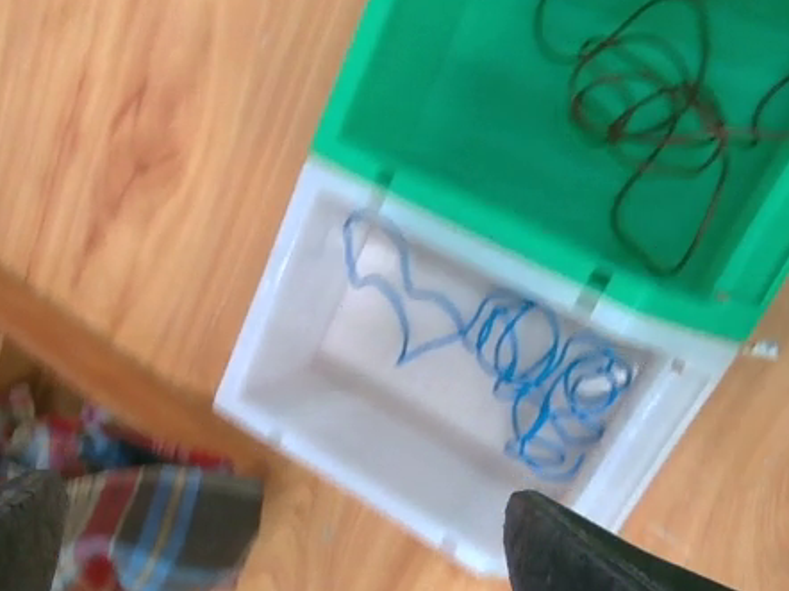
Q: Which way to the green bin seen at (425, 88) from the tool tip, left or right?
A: Right
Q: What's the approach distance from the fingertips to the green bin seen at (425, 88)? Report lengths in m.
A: 0.253 meters
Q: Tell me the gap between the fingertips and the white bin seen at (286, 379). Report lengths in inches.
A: 9.6 inches
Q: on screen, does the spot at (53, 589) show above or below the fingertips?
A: Below
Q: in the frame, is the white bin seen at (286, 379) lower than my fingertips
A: No
